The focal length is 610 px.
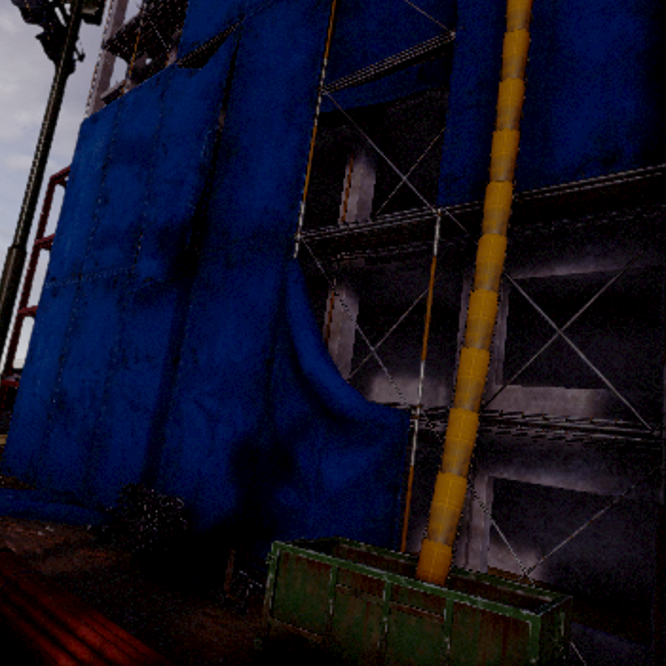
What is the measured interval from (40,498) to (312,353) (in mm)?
11346

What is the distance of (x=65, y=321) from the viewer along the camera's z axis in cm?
2305

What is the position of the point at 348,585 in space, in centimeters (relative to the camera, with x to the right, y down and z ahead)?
(16, 334, 819)

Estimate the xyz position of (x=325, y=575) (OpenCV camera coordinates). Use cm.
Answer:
(-14, 330, 838)

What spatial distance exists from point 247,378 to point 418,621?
821 cm

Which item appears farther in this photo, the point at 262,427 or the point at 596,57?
the point at 262,427

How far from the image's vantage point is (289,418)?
525 inches

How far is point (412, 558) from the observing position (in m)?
9.58

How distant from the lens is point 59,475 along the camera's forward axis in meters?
20.4

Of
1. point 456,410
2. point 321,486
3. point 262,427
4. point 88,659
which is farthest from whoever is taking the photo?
point 262,427

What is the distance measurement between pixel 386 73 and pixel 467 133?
12.2ft

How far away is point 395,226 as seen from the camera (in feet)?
44.4

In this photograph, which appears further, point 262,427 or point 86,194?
point 86,194

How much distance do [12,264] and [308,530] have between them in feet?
24.9

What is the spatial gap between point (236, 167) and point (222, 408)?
23.1 feet

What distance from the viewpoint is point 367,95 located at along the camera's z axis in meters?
15.0

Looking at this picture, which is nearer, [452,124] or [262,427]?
[452,124]

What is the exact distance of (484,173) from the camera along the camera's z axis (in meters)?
11.6

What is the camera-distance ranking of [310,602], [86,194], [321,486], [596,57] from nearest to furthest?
[310,602] → [596,57] → [321,486] → [86,194]

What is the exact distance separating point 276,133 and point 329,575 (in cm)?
1196

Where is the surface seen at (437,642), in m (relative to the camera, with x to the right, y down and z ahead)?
(1.20, 3.68, 7.50)

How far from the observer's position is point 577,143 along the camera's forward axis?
10518 millimetres

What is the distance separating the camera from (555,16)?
1136cm
